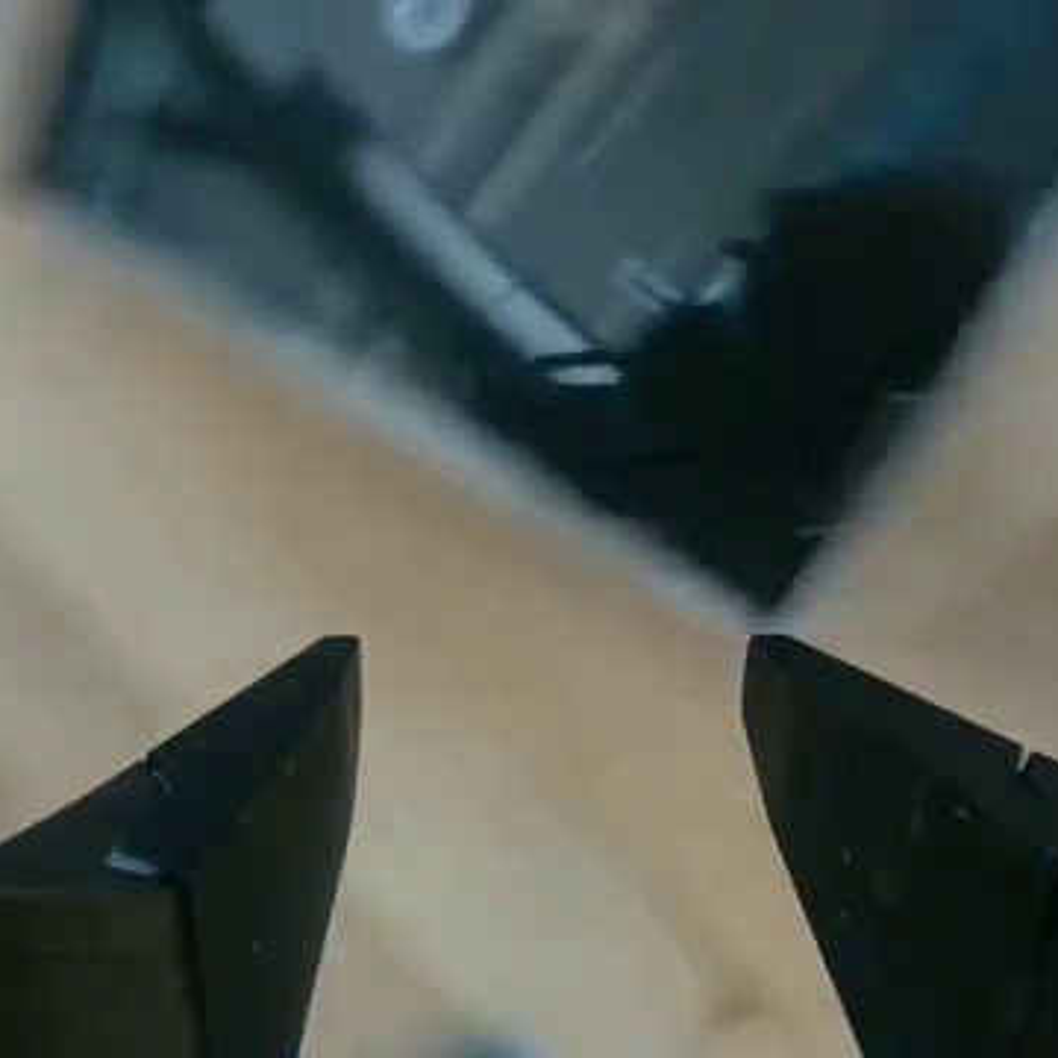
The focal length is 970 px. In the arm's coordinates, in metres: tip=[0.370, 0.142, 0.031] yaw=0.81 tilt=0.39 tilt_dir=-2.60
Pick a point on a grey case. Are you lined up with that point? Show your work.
Grey case: at (577, 248)
Spot straight below the gripper: (663, 578)
Error right in the picture: about -0.015 m
Error up in the picture: about 0.049 m
Picture right, in the arm's axes = (cos(yaw), sin(yaw)) = (cos(0.81), sin(0.81)) = (0.689, 0.724)
Picture up, in the arm's axes = (-sin(yaw), cos(yaw)) = (-0.724, 0.689)
Move = error right * picture right + error up * picture up = -0.015 * (0.689, 0.724) + 0.049 * (-0.724, 0.689) = (-0.046, 0.023) m
Goal = tip + move = (0.370, 0.142) + (-0.046, 0.023) = (0.324, 0.165) m
Length of the move = sqrt((-0.046)^2 + 0.023^2) = 0.051 m
Lined up (within 0.02 m)? 0.051 >= 0.02, so no
